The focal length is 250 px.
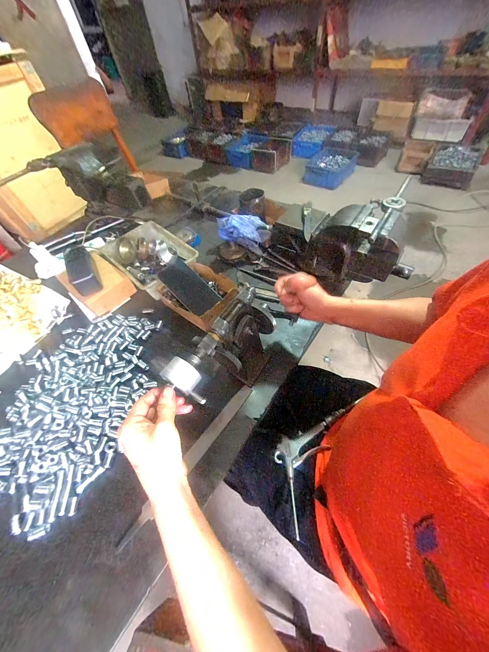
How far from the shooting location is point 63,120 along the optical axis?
118.2 centimetres

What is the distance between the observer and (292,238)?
0.619 metres

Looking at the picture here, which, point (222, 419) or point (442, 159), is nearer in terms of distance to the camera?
point (222, 419)

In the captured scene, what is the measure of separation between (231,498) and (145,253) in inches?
35.47

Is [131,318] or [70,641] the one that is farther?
[131,318]

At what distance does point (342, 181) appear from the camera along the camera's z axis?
241.4 centimetres

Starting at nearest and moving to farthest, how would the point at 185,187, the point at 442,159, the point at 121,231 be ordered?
the point at 121,231, the point at 185,187, the point at 442,159

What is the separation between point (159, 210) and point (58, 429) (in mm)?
781

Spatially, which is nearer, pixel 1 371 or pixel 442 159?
pixel 1 371

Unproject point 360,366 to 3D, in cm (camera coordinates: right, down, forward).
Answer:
(52.8, 18.6, 111.7)

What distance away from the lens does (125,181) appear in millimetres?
822

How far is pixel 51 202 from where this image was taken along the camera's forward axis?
70.58 inches

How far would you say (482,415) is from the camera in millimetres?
170

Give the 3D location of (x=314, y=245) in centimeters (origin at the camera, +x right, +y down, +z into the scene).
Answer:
(16.8, -19.4, 59.1)

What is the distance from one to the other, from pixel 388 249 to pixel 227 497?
3.130 ft

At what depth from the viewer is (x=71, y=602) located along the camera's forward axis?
0.338 metres

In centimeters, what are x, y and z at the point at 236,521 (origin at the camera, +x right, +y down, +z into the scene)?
(-2.7, 68.1, 85.8)

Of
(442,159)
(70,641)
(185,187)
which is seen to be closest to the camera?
(70,641)

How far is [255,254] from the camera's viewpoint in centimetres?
70.0

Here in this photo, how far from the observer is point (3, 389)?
1.745 ft

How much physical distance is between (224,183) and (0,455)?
2664 millimetres

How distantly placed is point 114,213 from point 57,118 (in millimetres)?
732

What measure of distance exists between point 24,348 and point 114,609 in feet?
1.822
